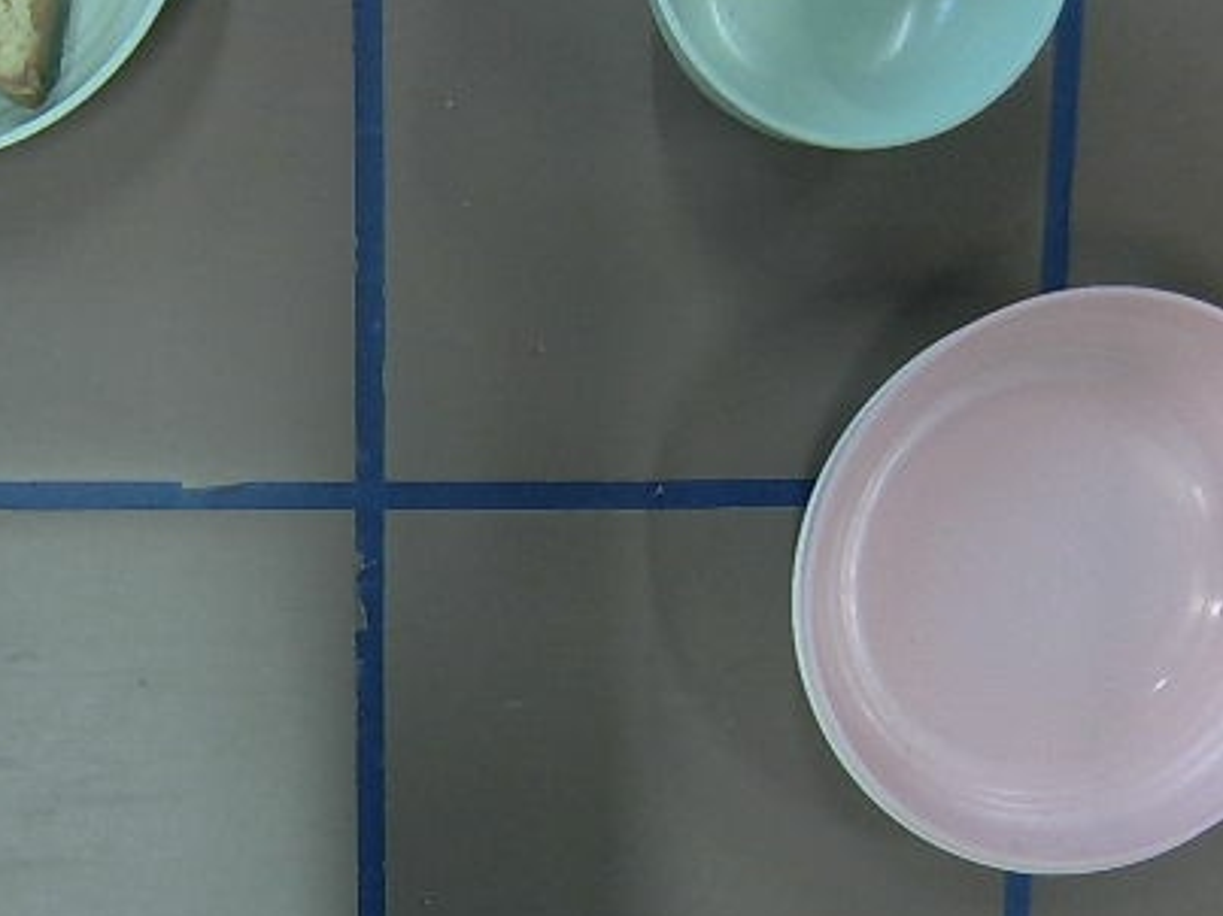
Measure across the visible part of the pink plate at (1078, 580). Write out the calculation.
Physical size ≈ 20.1 cm
Edges: (958, 331), (1207, 827)
Size in the image = √((1207 − 958)² + (827 − 331)²) = 555 px
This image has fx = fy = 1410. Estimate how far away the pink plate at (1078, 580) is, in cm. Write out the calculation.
Depth = focal length × physical size ÷ size in the image = 1410 × 20.1 ÷ 555 = 51.1 cm
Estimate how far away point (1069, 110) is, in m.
0.491
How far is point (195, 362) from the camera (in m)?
0.477
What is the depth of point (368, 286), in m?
0.478
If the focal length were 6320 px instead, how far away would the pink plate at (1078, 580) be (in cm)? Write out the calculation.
Depth = focal length × physical size ÷ size in the image = 6320 × 20.1 ÷ 555 = 228.9 cm
